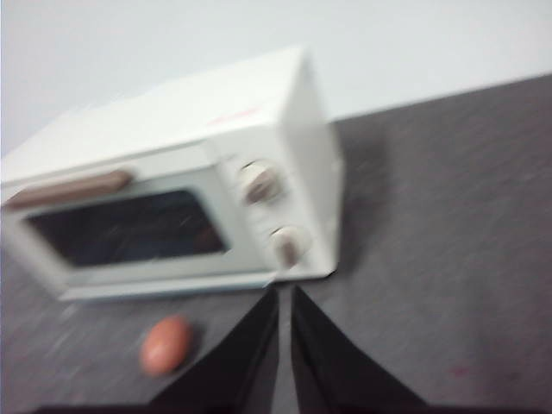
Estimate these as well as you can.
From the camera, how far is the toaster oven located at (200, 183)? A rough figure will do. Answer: Close to 14 inches.
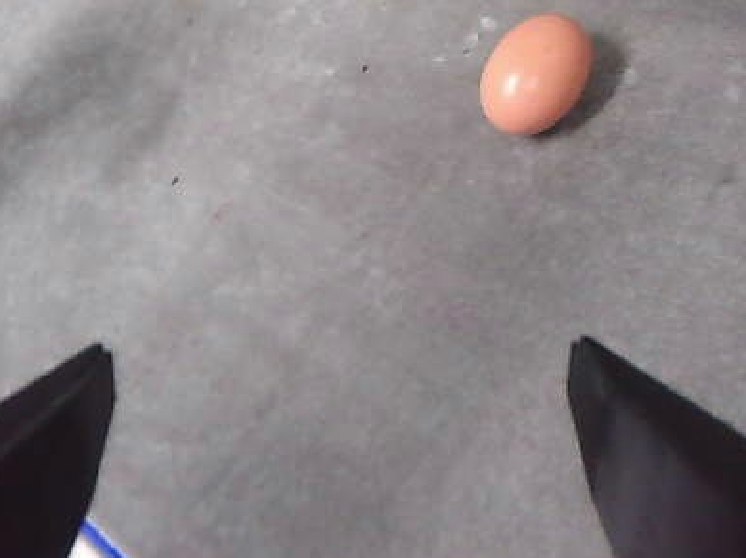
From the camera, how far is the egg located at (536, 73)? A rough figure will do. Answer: Close to 14 inches.
